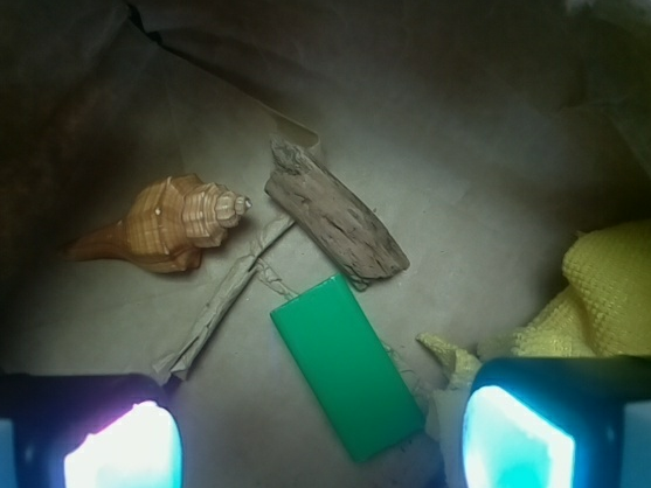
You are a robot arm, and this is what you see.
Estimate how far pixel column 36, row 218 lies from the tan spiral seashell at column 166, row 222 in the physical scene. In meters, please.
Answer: Close to 0.072 m.
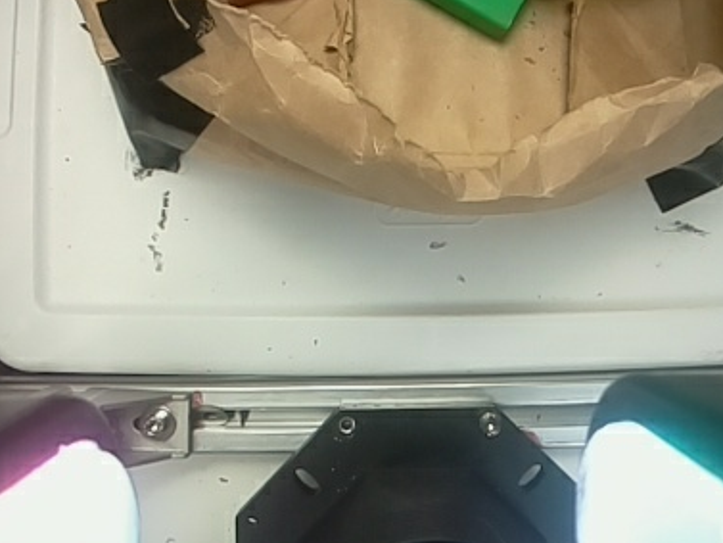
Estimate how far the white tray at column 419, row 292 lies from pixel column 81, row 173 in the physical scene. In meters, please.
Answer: Close to 0.160 m.
